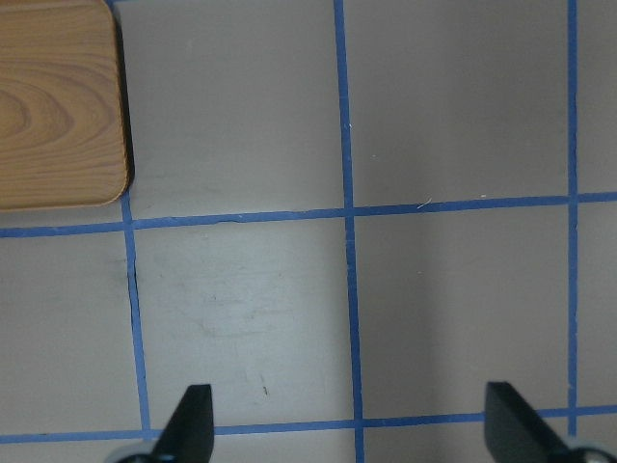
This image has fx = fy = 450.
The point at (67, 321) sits 49.8 cm from the camera.
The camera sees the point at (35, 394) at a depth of 50.6 cm.
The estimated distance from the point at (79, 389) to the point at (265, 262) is 25.8 cm.
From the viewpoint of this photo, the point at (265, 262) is 49.0 cm away.
